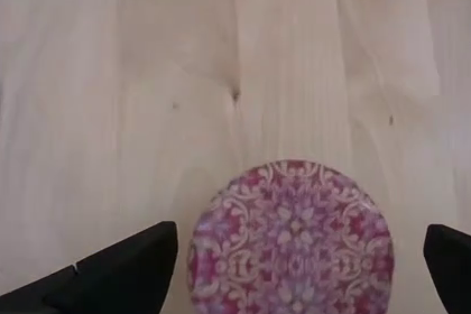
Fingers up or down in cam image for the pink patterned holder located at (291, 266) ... Down.
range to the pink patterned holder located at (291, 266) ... 0.114 m.
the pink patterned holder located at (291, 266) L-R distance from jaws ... 0.002 m to the left.
